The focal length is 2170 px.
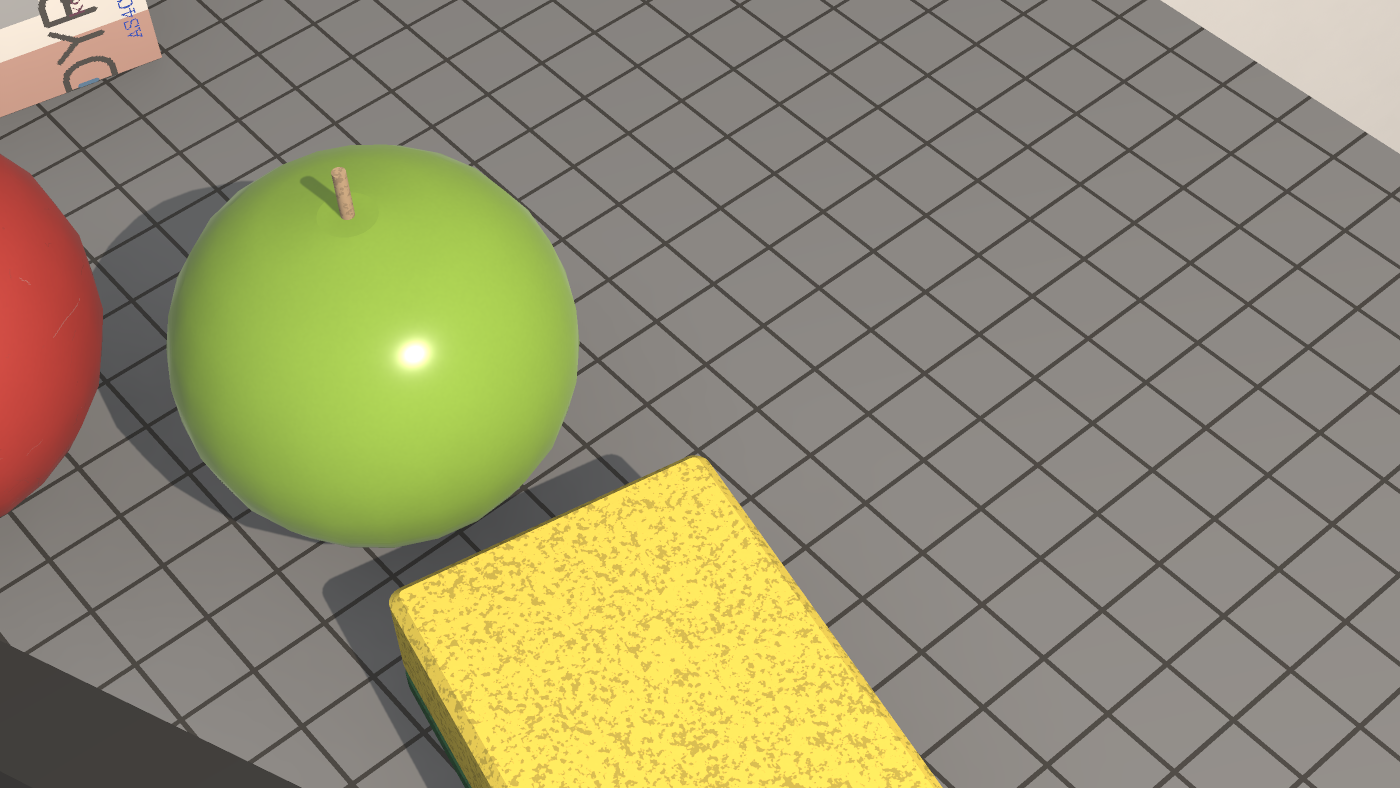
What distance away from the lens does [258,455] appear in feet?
1.210

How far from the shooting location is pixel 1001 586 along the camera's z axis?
400 mm

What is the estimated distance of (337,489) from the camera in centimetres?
36.9

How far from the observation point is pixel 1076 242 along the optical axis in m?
0.454

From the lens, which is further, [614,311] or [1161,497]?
[614,311]

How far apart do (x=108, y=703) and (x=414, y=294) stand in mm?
127

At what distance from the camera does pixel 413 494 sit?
1.221 ft

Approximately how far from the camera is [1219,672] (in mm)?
387

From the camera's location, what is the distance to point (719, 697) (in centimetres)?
35.3

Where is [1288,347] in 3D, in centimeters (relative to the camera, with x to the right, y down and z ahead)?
(11.8, -0.9, 43.5)

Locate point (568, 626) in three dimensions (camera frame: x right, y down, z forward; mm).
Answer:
(-22, 39, 363)

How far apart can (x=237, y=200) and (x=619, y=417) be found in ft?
0.292

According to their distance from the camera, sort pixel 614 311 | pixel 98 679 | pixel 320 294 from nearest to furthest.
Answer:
pixel 320 294, pixel 98 679, pixel 614 311

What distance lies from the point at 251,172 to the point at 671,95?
94 millimetres

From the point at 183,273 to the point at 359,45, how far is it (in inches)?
5.15

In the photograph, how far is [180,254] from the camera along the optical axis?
18.05 inches

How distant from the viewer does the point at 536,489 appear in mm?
417

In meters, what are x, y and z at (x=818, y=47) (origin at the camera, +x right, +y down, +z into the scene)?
(0.027, -0.079, 0.495)

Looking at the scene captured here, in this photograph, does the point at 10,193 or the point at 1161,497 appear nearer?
the point at 10,193

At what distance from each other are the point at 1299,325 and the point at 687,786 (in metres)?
0.173

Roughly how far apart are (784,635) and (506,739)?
0.049 m

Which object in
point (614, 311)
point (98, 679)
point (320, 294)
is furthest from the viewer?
point (614, 311)
